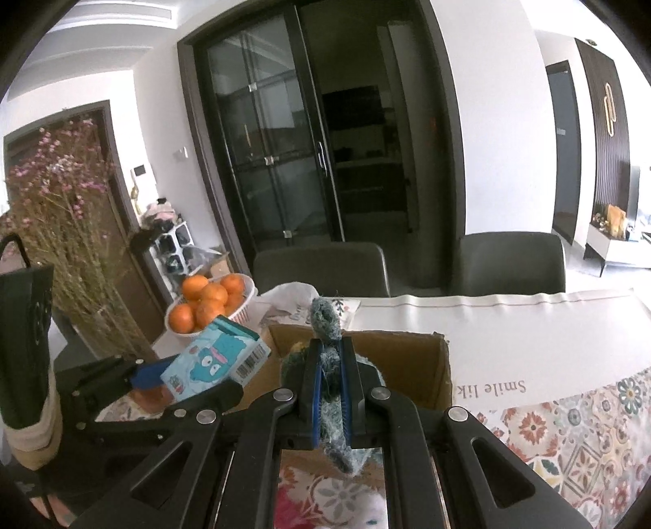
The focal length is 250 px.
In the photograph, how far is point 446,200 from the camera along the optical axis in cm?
135.5

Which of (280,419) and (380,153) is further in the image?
(380,153)

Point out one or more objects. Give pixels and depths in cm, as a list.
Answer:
- green glove (326, 326): 12.1 cm

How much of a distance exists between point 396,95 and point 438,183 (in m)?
0.589

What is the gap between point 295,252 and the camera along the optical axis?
2.140ft

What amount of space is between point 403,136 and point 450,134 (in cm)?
32.2

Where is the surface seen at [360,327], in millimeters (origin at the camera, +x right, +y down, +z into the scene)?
(66, 99, 516)

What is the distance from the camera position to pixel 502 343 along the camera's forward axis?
15.15 inches

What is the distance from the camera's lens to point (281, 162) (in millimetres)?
1393

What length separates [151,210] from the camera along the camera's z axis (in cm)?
151.2

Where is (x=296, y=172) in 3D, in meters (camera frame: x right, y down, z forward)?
(-0.196, -0.648, 1.406)

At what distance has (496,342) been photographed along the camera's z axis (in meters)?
0.393

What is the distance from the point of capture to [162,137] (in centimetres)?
130.5

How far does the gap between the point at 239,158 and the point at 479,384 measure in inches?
66.72

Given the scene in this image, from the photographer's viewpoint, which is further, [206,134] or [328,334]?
[206,134]

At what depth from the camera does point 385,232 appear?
2643 mm

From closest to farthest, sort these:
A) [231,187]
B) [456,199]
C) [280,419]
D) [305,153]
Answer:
[280,419], [456,199], [305,153], [231,187]

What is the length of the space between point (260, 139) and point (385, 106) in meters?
1.988
